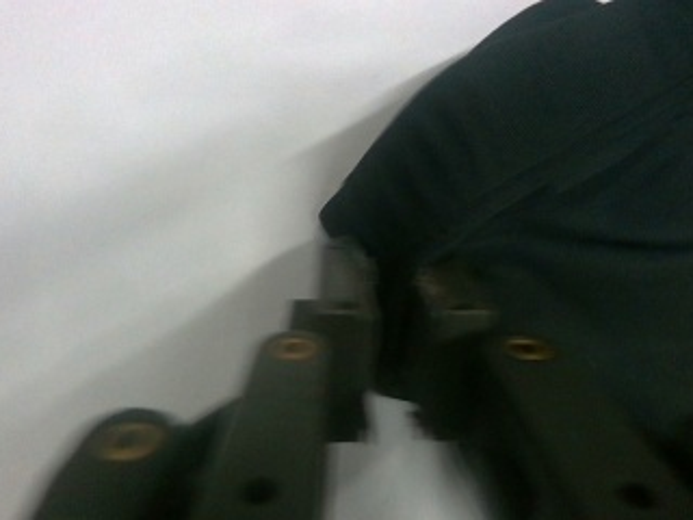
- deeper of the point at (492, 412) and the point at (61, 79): The point at (61, 79)
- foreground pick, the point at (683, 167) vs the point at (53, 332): The point at (53, 332)
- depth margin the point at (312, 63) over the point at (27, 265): 1.2 in
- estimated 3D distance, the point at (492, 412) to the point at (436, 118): 3.2 in
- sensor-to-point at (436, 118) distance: 4.8 in
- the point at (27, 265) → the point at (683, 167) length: 8.0 in
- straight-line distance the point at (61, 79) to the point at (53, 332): 2.5 in
